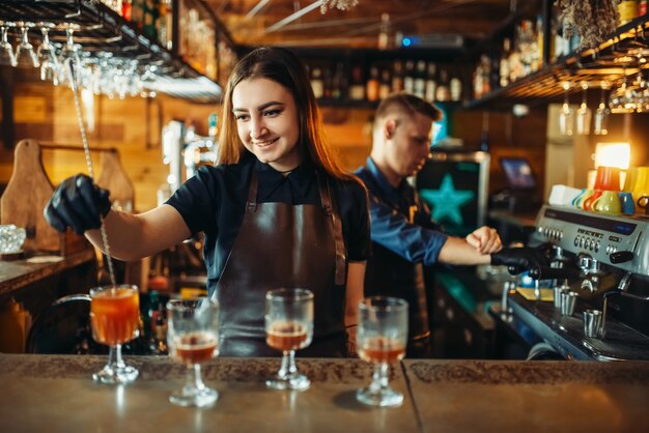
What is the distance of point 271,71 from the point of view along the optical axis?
1690 millimetres

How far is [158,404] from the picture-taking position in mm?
1081

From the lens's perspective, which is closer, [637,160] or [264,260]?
[264,260]

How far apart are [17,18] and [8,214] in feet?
2.63

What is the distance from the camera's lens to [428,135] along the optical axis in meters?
2.75

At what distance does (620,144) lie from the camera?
2.73 meters

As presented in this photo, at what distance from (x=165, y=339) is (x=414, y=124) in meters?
1.40

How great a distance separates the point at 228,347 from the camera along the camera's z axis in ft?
5.22

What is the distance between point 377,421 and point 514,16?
370 centimetres

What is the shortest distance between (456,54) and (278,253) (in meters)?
4.20

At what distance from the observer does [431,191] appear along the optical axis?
17.3 ft

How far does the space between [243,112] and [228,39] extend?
3.64 meters

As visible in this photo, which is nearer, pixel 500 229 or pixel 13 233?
pixel 13 233

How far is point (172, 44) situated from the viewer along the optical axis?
10.9 feet

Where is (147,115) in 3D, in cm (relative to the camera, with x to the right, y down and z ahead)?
(-160, -92, 555)

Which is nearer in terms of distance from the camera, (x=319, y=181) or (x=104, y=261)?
(x=319, y=181)

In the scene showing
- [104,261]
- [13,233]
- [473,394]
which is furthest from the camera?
[104,261]

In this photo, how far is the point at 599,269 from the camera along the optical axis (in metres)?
2.05

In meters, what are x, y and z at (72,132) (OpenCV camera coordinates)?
(-2.29, -0.76, 5.54)

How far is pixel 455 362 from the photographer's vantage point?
136 cm

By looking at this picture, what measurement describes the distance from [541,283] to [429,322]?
0.65 m

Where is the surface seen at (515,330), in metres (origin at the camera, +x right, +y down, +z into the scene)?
(0.78, 0.46, 2.48)

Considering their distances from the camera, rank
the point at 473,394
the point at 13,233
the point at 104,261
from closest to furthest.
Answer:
the point at 473,394 < the point at 13,233 < the point at 104,261
